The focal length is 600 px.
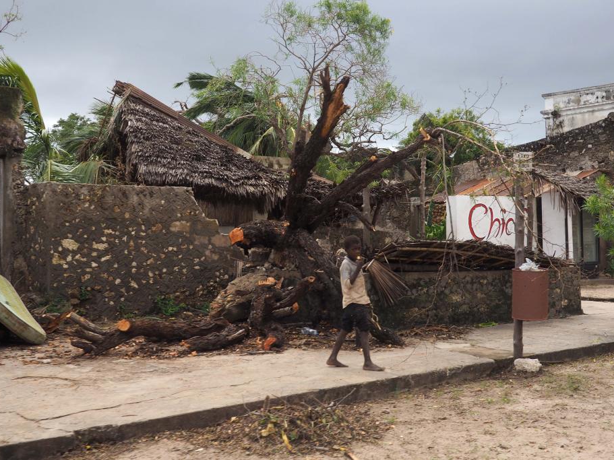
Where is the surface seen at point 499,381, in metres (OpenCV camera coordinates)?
(1.95, 1.54, 6.06)

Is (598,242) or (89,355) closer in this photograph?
(89,355)

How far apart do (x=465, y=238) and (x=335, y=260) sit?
610cm

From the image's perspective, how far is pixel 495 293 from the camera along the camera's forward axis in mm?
9151

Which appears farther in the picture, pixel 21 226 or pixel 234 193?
pixel 234 193

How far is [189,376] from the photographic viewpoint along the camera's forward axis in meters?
5.51

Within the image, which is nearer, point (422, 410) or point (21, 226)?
point (422, 410)

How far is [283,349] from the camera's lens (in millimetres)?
6868

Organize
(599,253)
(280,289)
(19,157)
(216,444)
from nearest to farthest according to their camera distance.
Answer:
1. (216,444)
2. (280,289)
3. (19,157)
4. (599,253)

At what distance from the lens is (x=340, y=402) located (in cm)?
496

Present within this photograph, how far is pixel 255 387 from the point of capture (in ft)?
16.7

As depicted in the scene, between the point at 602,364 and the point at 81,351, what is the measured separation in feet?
19.3

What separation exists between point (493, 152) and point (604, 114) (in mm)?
24499

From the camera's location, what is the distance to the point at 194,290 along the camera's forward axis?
8800 mm

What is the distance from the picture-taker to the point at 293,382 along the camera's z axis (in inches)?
207

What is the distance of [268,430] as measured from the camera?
4114 millimetres

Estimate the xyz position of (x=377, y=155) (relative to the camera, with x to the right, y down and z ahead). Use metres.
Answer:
(0.91, -0.97, 7.72)

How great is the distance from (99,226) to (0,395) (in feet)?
12.1

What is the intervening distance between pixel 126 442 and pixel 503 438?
2621 mm

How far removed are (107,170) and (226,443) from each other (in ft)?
30.0

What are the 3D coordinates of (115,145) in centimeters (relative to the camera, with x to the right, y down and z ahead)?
(-435, -193, 1359)

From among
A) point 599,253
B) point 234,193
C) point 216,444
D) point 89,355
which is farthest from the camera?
point 599,253

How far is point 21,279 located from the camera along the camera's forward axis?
8.48 meters
